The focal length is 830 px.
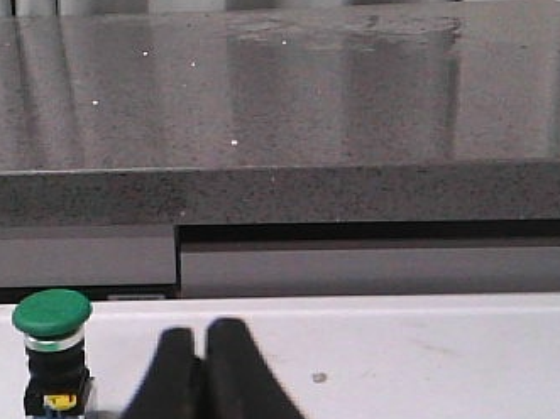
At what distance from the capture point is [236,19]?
3.441 ft

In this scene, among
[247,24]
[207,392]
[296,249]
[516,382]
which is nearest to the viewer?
[207,392]

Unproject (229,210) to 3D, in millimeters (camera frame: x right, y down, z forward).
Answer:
(-33, 1, 539)

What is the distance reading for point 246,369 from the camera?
0.324ft

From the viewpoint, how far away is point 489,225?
22.59 inches

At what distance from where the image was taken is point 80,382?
1.359 feet

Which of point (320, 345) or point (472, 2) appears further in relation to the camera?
point (472, 2)

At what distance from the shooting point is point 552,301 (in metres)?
0.58

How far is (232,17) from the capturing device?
41.82 inches

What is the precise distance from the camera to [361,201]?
541 millimetres

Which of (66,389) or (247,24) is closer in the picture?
(66,389)

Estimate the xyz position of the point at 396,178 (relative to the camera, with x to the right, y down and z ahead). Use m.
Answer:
(0.073, -0.020, 0.536)

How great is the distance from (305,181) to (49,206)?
16.6 centimetres

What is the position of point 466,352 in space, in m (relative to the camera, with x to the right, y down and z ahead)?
(0.110, 0.085, 0.520)

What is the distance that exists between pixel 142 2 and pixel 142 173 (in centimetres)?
68.4

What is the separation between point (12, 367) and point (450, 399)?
0.25 meters

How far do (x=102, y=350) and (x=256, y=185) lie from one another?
14.2cm

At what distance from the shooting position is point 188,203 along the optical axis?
53.5 cm

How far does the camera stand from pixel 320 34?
941 millimetres

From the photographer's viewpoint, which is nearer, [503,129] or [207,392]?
[207,392]

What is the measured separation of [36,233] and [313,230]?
186 millimetres

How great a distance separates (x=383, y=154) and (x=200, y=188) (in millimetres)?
121

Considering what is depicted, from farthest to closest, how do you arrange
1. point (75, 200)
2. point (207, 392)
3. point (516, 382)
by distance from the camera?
point (75, 200)
point (516, 382)
point (207, 392)
